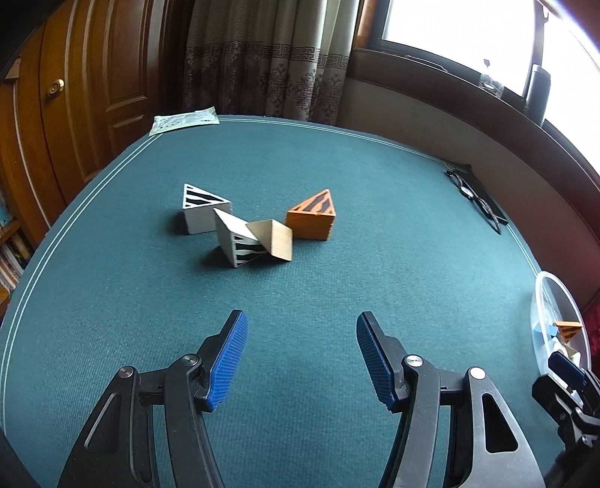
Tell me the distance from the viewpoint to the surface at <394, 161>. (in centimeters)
Depth: 36.9 centimeters.

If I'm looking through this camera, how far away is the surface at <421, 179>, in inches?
That's 13.6 inches.

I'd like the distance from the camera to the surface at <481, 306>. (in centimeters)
About 18.2 centimeters.

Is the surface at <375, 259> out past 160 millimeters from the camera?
Yes

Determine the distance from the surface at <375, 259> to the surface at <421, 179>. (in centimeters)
~24.2 centimeters

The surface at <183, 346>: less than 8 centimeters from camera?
No

